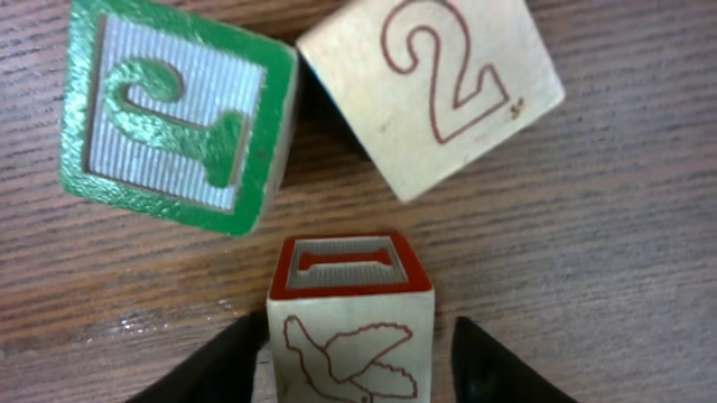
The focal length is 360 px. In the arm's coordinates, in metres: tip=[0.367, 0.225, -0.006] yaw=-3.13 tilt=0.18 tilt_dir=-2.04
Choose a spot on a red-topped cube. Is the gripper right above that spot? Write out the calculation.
Red-topped cube: pixel (350, 269)
Where the gripper would land: (354, 333)
Offset right in the picture ≈ -0.003 m
Offset up in the picture ≈ 0.025 m
Picture right, in the arm's axes = (cos(yaw), sin(yaw)) = (cos(-3.13), sin(-3.13)) = (-1.000, -0.012)
Picture up, in the arm's axes = (-sin(yaw), cos(yaw)) = (0.012, -1.000)
Move = offset right * picture right + offset up * picture up = -0.003 * (-1.000, -0.012) + 0.025 * (0.012, -1.000) = (0.003, -0.025) m
New position = tip + move = (0.367, 0.225) + (0.003, -0.025) = (0.370, 0.200) m
Length of the move = sqrt(0.003^2 + (-0.025)^2) = 0.025 m
Lined up (within 0.02 m)? 0.025 >= 0.02, so no
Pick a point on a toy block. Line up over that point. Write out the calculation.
Toy block: pixel (370, 335)
Where the gripper would land: (354, 333)
Offset right in the picture ≈ 0.001 m
Offset up in the picture ≈ 0.015 m
Picture right, in the arm's axes = (cos(yaw), sin(yaw)) = (cos(-3.13), sin(-3.13)) = (-1.000, -0.012)
Picture up, in the arm's axes = (-sin(yaw), cos(yaw)) = (0.012, -1.000)
Move = offset right * picture right + offset up * picture up = 0.001 * (-1.000, -0.012) + 0.015 * (0.012, -1.000) = (-0.001, -0.015) m
New position = tip + move = (0.367, 0.225) + (-0.001, -0.015) = (0.366, 0.210) m
Length of the move = sqrt((-0.001)^2 + (-0.015)^2) = 0.015 m
Already lined up (within 0.02 m)? 0.015 < 0.02, so yes
